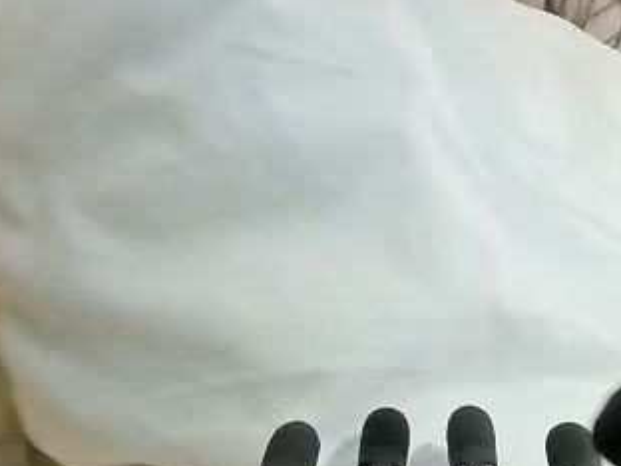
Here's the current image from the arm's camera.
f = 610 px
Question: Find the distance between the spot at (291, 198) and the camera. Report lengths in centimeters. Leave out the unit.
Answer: 21.9

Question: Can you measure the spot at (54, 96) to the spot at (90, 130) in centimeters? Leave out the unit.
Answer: 1.6

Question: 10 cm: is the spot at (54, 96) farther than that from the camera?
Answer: Yes.

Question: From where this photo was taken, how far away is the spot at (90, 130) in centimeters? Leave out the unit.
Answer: 21.2

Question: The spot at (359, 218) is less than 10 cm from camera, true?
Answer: No.

